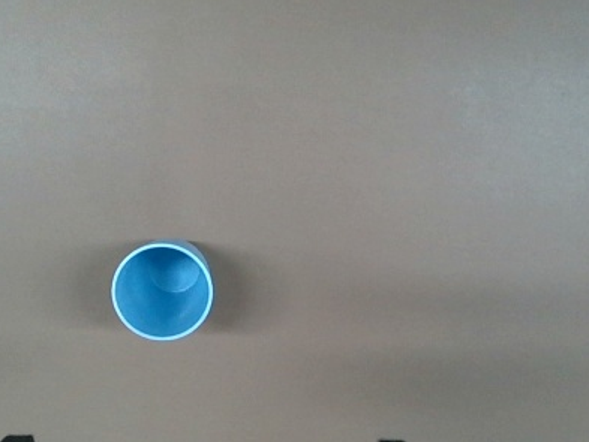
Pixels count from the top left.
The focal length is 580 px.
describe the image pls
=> A top-down view of a blue cup standing open end up on a plain grey-brown surface, with small dark bits poking in at the bottom edge.
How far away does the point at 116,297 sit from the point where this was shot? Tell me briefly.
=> Approximately 45.1 centimetres.
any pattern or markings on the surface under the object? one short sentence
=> No clear pattern, just a plain grey-brown finish with soft shadows and faint glare.
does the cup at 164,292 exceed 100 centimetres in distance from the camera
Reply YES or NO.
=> NO
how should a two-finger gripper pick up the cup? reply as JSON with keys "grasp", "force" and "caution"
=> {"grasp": "come down from above with one finger inside the rim and one outside, pinching the wall", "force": "light to moderate", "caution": "lift straight up so it doesn't tip"}
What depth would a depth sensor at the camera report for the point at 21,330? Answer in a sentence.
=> It's roughly 53.6 centimetres from the lens.
